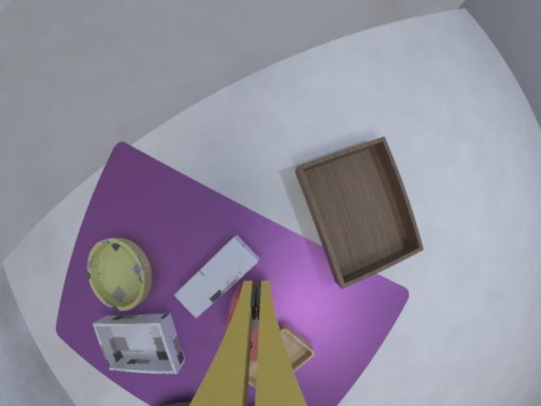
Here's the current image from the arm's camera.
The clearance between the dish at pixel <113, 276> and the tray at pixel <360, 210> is 20.5 cm.
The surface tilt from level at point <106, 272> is 0 degrees.
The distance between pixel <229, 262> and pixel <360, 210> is 15.9 cm.
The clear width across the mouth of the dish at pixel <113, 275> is 8.2 cm.
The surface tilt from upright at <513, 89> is 90 degrees.
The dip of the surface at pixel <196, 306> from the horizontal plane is 0 degrees.
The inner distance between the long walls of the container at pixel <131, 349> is 6.3 cm.
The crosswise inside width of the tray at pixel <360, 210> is 9.8 cm.
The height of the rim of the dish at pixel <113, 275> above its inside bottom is 1.9 cm.
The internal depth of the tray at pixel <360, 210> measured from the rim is 2.6 cm.
